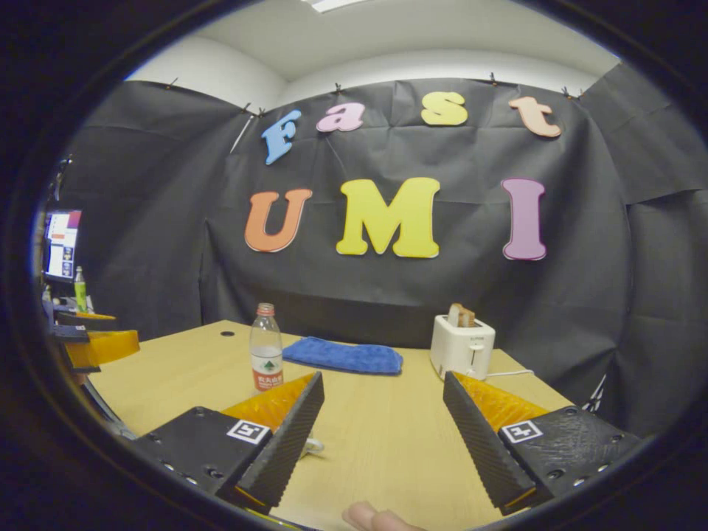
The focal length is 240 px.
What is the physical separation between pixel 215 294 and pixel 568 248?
1.439 metres

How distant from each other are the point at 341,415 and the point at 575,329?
0.718 m

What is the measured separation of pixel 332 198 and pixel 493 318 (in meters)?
0.750

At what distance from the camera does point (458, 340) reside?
0.463 meters

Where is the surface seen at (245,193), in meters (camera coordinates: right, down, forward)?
(-0.555, -0.407, 1.067)

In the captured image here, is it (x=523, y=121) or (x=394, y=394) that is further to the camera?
(x=523, y=121)

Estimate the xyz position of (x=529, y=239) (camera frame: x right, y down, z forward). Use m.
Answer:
(0.522, -0.094, 0.568)

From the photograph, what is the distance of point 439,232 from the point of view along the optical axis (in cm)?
71.2

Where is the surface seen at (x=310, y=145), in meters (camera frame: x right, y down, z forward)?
(-0.225, -0.647, 0.998)

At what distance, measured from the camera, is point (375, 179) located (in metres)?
0.832

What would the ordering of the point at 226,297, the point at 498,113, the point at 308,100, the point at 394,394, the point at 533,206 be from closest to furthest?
the point at 394,394
the point at 533,206
the point at 498,113
the point at 226,297
the point at 308,100

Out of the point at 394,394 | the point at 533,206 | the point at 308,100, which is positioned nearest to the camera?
the point at 394,394

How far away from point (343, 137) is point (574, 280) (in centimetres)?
110.4

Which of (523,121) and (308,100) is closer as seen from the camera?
(523,121)

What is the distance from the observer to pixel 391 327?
0.748 metres

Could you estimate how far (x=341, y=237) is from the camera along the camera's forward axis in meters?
0.839

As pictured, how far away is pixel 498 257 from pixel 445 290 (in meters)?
0.204

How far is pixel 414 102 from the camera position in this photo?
2.791ft

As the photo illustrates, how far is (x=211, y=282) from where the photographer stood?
3.356ft

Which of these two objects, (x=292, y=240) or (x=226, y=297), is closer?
(x=292, y=240)

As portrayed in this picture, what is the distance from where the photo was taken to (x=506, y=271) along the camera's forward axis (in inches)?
24.02

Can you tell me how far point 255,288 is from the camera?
926 millimetres

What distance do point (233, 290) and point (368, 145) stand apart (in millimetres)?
917
